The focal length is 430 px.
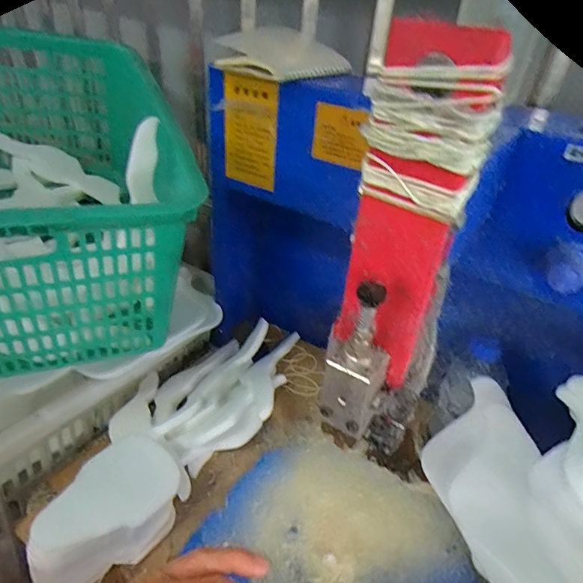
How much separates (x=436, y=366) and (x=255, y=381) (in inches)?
10.73

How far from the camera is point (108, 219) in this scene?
14.59 inches

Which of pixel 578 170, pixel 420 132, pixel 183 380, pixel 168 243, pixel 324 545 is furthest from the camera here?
pixel 183 380

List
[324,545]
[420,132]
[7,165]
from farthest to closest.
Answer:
1. [7,165]
2. [324,545]
3. [420,132]

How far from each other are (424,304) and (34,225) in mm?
305

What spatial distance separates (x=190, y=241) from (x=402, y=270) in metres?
0.56

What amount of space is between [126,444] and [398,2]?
1.967 ft

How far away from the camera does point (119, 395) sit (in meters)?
0.66

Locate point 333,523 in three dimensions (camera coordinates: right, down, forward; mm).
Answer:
(51, 279, 512)

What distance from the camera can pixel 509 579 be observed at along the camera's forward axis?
1.440 feet

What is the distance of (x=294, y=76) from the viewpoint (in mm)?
446

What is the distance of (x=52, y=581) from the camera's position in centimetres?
41.3

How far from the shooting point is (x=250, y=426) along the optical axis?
1.889 feet

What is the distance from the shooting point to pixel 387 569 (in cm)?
47.7

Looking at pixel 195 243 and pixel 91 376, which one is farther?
pixel 195 243

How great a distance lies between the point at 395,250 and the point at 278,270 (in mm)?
464

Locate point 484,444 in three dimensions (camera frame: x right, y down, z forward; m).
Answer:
(0.232, 0.184, 0.513)

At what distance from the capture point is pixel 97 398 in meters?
0.56

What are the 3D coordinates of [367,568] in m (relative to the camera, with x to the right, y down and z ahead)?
(0.085, 0.310, 0.477)

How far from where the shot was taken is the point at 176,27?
0.75 m

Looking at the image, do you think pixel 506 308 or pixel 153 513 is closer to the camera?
pixel 153 513

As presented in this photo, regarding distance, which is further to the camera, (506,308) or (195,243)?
(195,243)

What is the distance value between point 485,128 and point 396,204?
2.44 inches
